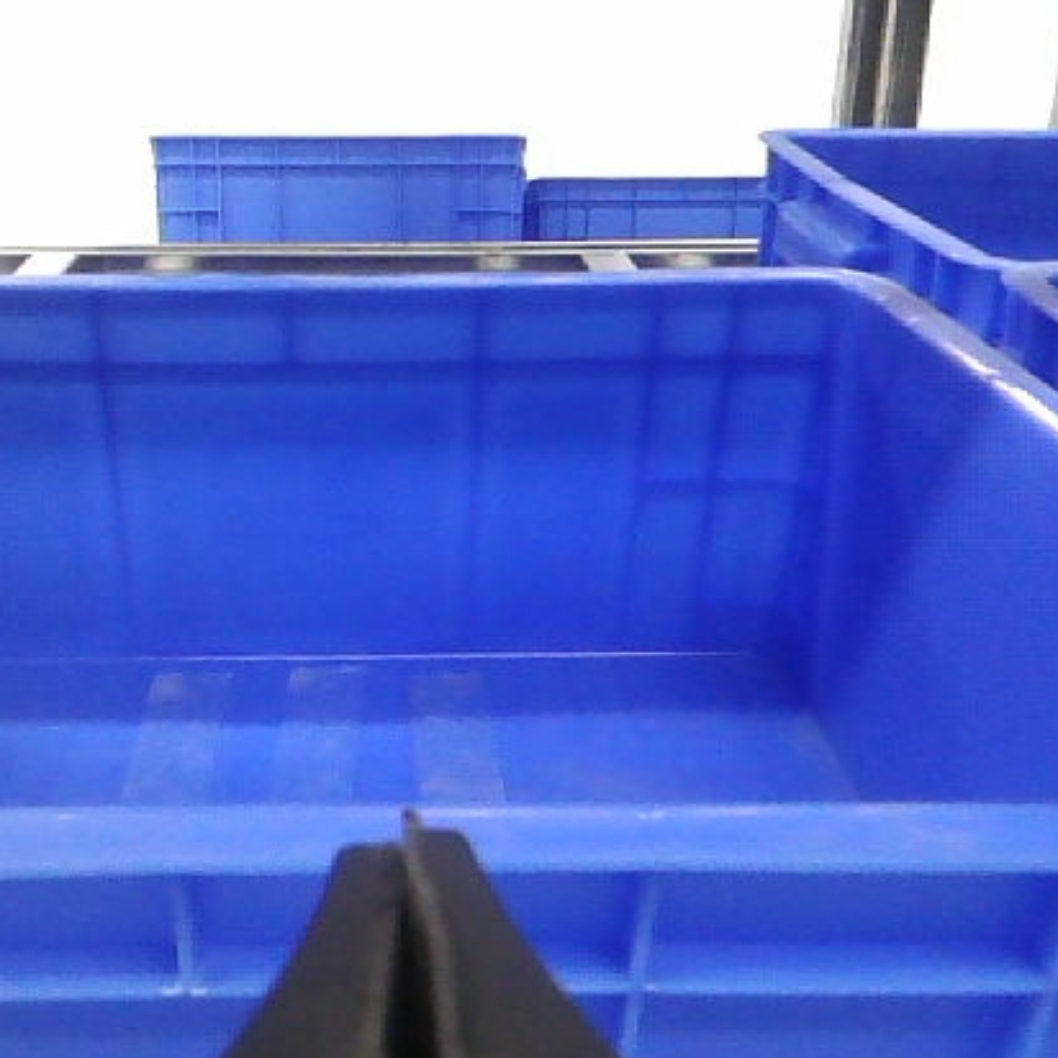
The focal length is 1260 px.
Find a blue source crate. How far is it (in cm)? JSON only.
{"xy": [229, 191], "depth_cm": 148.3}
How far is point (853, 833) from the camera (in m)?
0.184
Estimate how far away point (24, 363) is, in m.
0.463
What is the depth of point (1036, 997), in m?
0.197
